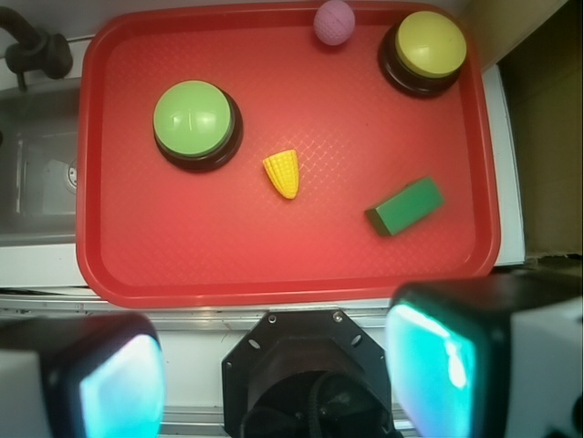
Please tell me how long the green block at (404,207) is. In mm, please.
67

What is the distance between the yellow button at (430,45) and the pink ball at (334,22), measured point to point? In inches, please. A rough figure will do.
4

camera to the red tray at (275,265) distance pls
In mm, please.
287

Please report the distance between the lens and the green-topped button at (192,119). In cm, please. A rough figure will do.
26

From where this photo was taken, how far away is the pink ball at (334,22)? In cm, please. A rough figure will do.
28

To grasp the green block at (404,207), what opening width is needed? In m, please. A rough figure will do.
0.03

